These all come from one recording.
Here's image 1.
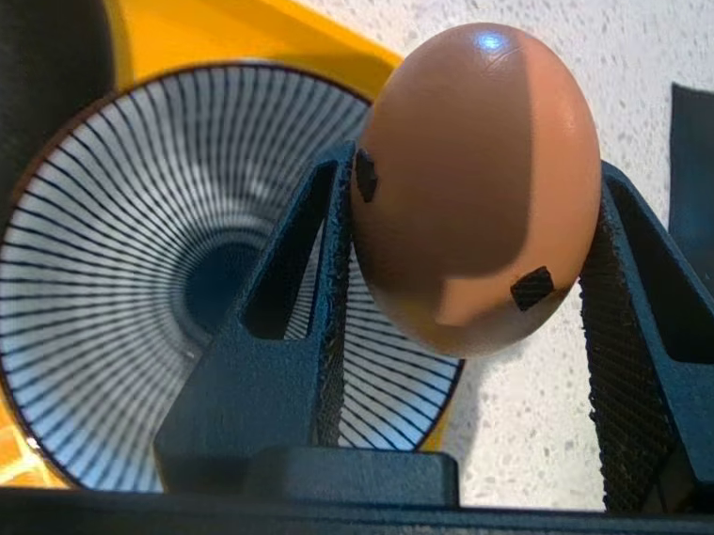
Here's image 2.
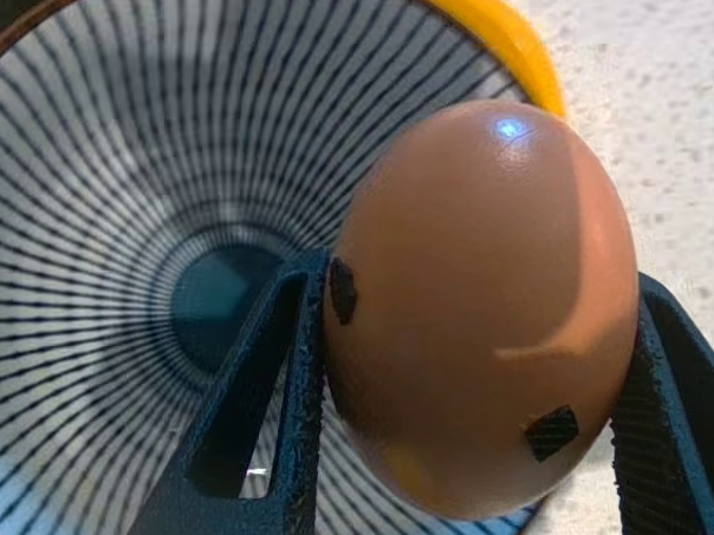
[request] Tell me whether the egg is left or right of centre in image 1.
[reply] Right.
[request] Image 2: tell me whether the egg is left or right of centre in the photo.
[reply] Right.
